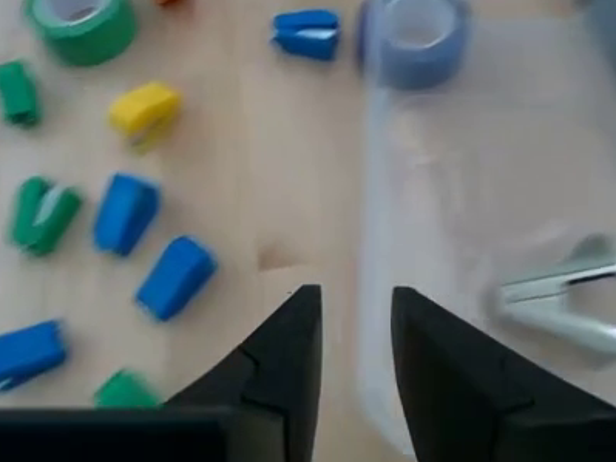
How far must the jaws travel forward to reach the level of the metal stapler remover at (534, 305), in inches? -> Still 3.7 in.
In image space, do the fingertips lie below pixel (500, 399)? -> No.
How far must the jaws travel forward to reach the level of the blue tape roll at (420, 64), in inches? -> Still 7.4 in.
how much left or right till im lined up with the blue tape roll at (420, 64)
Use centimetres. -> Estimate: 4.6 cm right.
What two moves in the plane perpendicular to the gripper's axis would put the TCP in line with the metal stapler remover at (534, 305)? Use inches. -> You'd move 3.3 in right and 2.0 in down.
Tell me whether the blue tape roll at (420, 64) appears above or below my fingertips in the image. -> The blue tape roll at (420, 64) appears above the fingertips in the image.
